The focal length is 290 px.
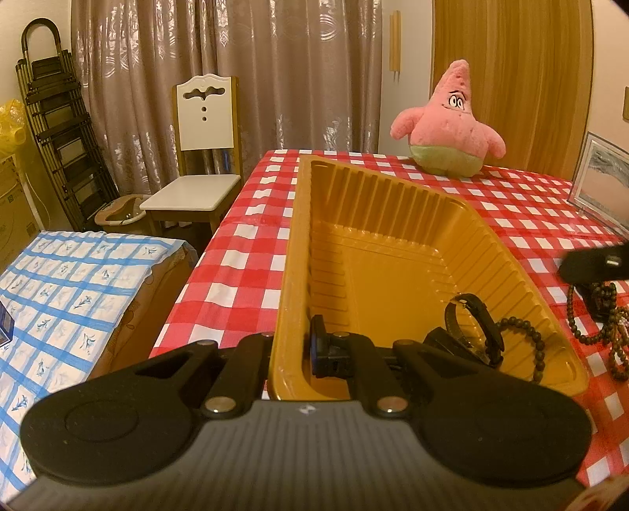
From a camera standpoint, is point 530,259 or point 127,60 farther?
point 127,60

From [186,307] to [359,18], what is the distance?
1.449 m

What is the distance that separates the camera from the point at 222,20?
106.8 centimetres

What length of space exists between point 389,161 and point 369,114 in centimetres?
87.3

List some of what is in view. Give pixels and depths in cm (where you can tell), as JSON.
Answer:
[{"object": "yellow ribbed plastic tray", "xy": [393, 251], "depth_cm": 30.8}, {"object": "white chair", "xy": [205, 157], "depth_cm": 147.7}, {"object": "black watch", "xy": [471, 326]}, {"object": "dark bead bracelet", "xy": [528, 342]}, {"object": "pink star plush", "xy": [448, 122], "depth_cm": 45.9}]

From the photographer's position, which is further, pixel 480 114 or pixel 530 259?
pixel 480 114

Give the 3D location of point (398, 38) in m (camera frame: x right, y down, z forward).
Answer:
(0.295, -0.674, 0.731)

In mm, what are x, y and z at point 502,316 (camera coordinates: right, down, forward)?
(170, 59, 209)

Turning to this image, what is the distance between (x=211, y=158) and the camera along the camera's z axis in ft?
4.865

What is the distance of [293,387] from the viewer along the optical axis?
91 millimetres

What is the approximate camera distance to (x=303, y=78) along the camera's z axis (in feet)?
4.210

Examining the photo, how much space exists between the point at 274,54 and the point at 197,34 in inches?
16.78

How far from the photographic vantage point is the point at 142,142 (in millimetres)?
1488

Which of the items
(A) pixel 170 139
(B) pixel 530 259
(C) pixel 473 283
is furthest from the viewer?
(A) pixel 170 139

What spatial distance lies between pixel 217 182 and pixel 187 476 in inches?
57.04

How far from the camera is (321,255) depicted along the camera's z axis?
272 millimetres

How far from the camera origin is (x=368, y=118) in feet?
4.330

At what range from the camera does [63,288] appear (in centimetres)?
65.2
